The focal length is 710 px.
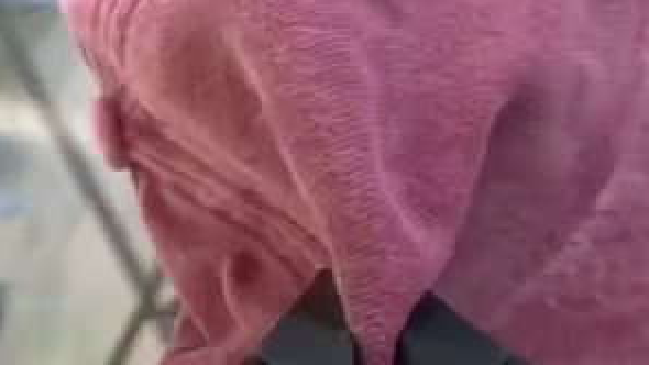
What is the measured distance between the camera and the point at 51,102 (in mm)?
2907

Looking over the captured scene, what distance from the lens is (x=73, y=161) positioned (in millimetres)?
2684

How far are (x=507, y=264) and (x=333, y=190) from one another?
44mm

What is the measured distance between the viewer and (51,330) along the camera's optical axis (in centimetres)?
260.2

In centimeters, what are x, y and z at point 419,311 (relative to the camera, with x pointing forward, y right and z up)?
(9.0, 1.2, -1.6)

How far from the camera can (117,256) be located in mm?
2319

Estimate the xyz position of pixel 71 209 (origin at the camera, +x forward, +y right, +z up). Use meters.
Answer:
(2.623, -0.950, -0.103)

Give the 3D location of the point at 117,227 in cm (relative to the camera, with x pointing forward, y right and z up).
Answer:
(234.5, -69.2, -15.1)

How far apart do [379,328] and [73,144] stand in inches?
110.14

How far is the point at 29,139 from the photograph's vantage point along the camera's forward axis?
3.028 m

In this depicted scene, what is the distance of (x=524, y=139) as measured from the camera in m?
0.113

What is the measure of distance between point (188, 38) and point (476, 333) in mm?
56

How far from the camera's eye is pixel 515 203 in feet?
0.383

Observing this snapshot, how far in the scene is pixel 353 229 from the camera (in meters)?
0.089

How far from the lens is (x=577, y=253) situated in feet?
0.411
